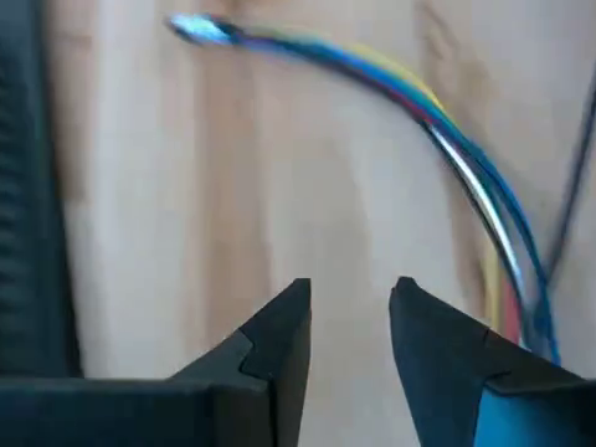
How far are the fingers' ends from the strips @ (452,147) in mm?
Approx. 102 millimetres
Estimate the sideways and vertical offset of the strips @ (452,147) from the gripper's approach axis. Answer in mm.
Right by 51 millimetres; up by 27 millimetres
